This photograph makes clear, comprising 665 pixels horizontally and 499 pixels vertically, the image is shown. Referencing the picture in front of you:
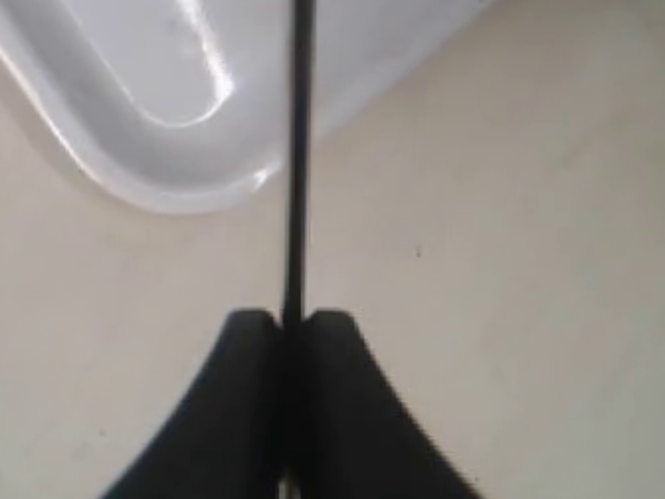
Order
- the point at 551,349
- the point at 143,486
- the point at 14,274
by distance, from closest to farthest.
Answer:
1. the point at 143,486
2. the point at 14,274
3. the point at 551,349

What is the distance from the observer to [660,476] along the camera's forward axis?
0.299 meters

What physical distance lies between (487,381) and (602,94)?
8.8 centimetres

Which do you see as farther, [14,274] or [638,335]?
[638,335]

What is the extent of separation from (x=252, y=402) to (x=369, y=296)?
0.157m

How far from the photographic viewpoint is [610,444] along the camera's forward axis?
0.290 meters

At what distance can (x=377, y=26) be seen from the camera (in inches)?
9.52

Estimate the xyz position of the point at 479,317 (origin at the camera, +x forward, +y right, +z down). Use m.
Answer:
(0.266, 0.039, 0.018)

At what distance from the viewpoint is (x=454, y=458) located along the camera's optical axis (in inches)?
10.46

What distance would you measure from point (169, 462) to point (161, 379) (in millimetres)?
145

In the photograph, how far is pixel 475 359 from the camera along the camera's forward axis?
0.267m

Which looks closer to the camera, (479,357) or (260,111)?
(260,111)

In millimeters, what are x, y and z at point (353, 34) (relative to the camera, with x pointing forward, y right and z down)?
(239, 5, -53)

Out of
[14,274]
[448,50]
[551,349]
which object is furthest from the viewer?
[551,349]

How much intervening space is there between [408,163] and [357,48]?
3.4 centimetres

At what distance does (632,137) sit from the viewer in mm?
287

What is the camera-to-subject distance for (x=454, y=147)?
0.849ft

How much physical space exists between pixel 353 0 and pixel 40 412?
12.1 centimetres

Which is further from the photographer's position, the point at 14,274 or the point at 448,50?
the point at 448,50

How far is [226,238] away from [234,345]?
12.6 cm

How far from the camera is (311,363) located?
0.102 meters

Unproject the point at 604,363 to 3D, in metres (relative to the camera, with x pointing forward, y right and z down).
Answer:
(0.287, 0.076, 0.031)

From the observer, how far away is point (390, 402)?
0.315 feet
